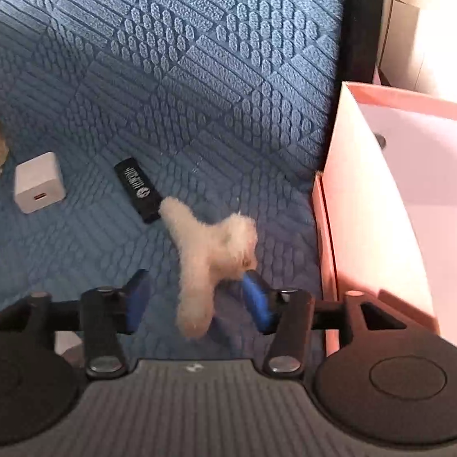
From where the picture was taken, the bedspread at (171, 73) is about 8.4 inches away.
To grasp the black stick at (137, 190), the gripper must open about 0.9 inches.
distance from the white charger cube at (40, 182) to the bedspread at (171, 73) is roughly 5.7 inches
The distance between the lens and the black stick at (137, 190) is 9.7 inches.
